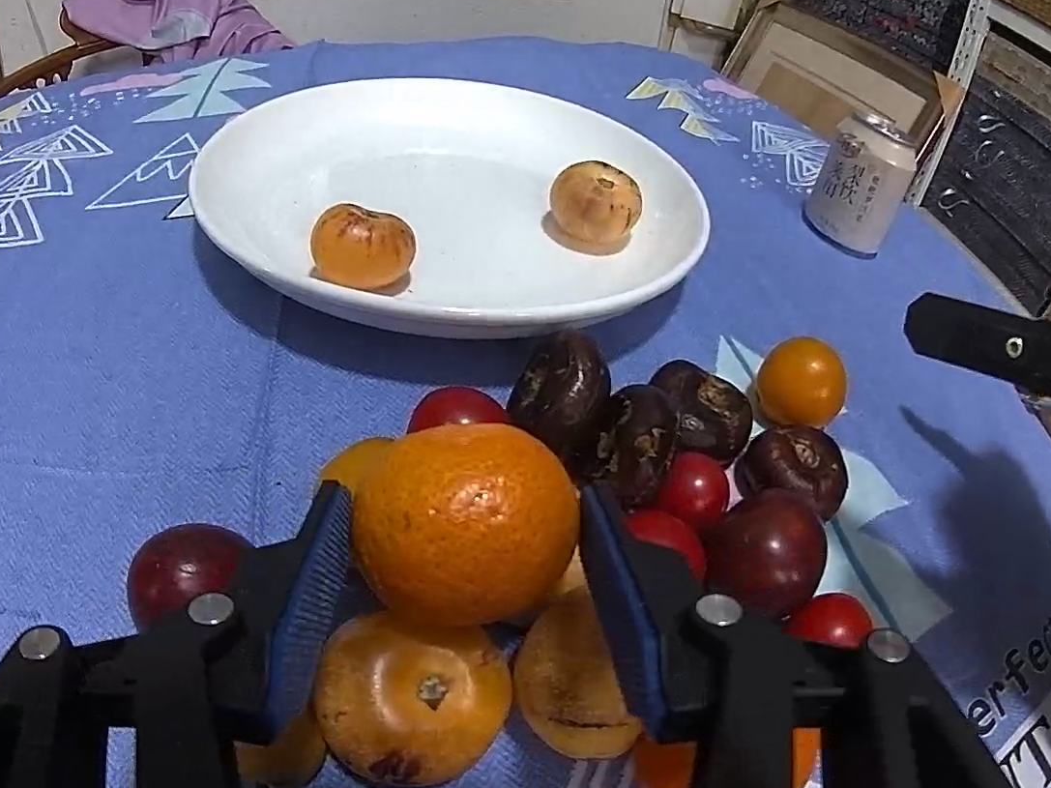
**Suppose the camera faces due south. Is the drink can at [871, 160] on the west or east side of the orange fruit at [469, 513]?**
west

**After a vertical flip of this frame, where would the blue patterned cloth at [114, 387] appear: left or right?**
left

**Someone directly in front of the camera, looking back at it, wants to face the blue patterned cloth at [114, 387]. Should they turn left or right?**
right

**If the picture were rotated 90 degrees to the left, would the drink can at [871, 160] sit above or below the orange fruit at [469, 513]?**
above

